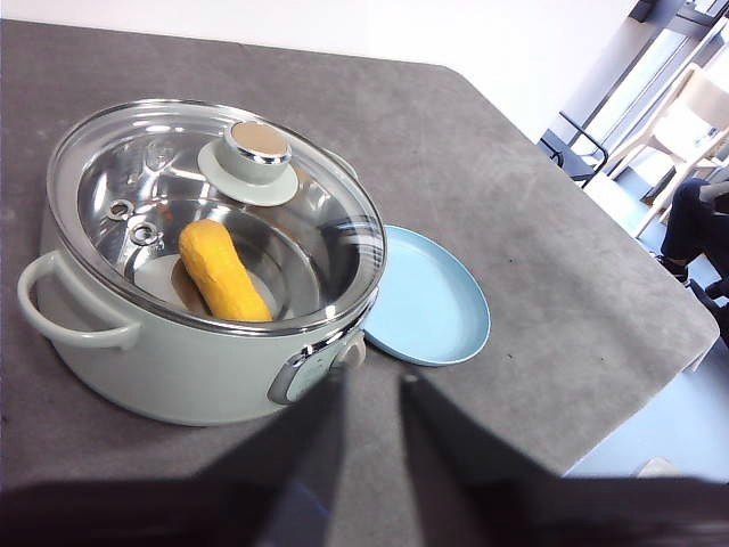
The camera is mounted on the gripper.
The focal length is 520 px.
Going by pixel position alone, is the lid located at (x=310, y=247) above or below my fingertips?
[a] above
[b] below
a
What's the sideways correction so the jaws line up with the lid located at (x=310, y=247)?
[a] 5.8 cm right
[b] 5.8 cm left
b
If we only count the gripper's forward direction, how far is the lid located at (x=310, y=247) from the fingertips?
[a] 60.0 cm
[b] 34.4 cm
b
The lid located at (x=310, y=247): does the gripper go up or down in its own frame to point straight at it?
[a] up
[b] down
b
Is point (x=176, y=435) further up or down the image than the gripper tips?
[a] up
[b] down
b
